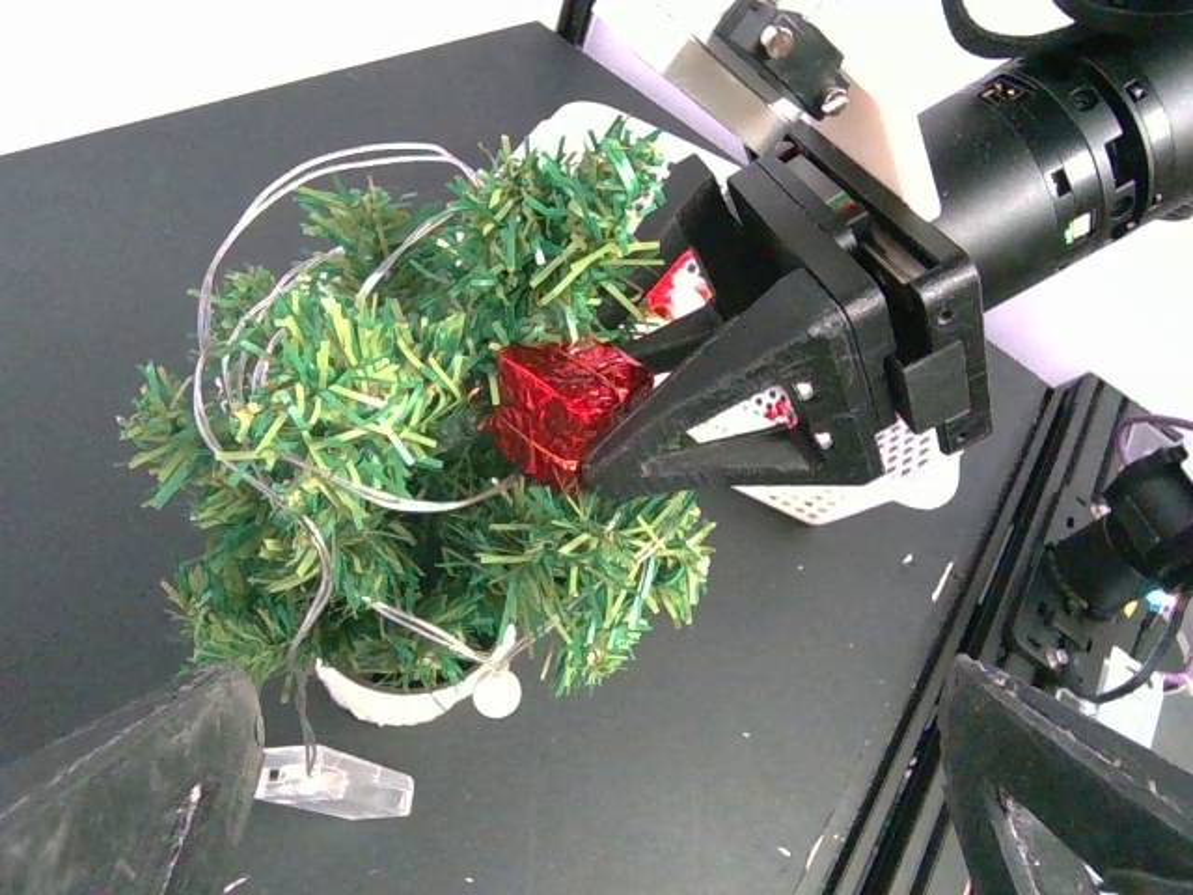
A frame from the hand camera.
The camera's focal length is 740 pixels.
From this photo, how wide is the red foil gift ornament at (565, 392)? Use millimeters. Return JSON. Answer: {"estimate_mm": 34}
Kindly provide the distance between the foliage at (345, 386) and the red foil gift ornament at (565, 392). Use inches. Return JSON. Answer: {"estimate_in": 2.1}
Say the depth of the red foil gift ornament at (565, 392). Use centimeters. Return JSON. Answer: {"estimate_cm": 18.9}
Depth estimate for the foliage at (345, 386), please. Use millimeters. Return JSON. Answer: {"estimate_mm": 177}
